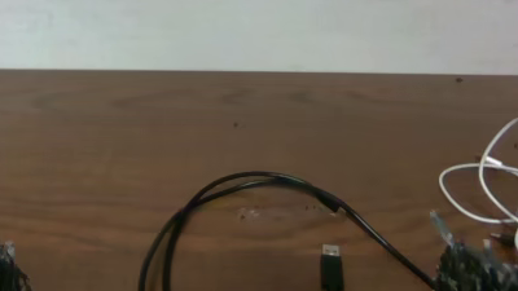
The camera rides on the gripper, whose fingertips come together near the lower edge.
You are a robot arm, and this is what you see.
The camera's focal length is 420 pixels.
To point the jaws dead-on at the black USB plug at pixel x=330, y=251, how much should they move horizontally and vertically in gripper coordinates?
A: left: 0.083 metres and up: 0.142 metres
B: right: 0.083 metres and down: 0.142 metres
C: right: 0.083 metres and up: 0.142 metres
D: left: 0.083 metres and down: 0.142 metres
B
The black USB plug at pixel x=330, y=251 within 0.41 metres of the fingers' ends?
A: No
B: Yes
B
